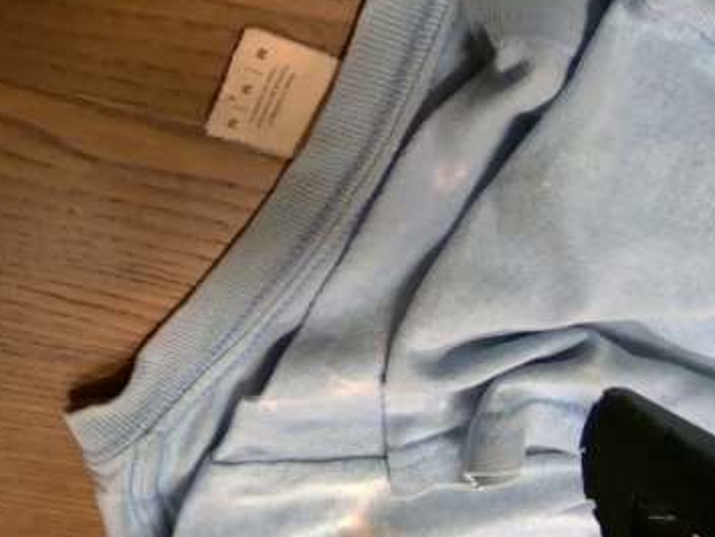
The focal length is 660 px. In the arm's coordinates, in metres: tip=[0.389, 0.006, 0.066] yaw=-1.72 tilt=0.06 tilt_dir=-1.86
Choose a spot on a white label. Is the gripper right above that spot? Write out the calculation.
White label: pixel (279, 79)
Spot straight below the gripper: (256, 182)
Gap right in the image ≈ 0.005 m
Gap up in the image ≈ 0.026 m
Image right, in the arm's axes = (cos(yaw), sin(yaw)) = (cos(-1.72), sin(-1.72)) = (-0.149, -0.989)
Image up, in the arm's axes = (-sin(yaw), cos(yaw)) = (0.989, -0.149)
Move = gap right · image right + gap up · image up = 0.005 · (-0.149, -0.989) + 0.026 · (0.989, -0.149) = (0.025, -0.009) m
Goal = tip + move = (0.389, 0.006) + (0.025, -0.009) = (0.414, -0.003) m
Length of the move = √(0.025² + (-0.009)²) = 0.027 m
Lined up (within 0.02 m)? 0.027 ≥ 0.02, so no
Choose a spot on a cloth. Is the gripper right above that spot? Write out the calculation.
Cloth: pixel (592, 206)
Spot straight below the gripper: (256, 182)
Gap right in the image ≈ 0.085 m
Gap up in the image ≈ -0.007 m
Image right, in the arm's axes = (cos(yaw), sin(yaw)) = (cos(-1.72), sin(-1.72)) = (-0.149, -0.989)
Image up, in the arm's axes = (-sin(yaw), cos(yaw)) = (0.989, -0.149)
Move = gap right · image right + gap up · image up = 0.085 · (-0.149, -0.989) + (-0.007) · (0.989, -0.149) = (-0.020, -0.083) m
Goal = tip + move = (0.389, 0.006) + (-0.020, -0.083) = (0.369, -0.077) m
Length of the move = √((-0.020)² + (-0.083)²) = 0.085 m
Lined up (within 0.02 m)? 0.085 ≥ 0.02, so no
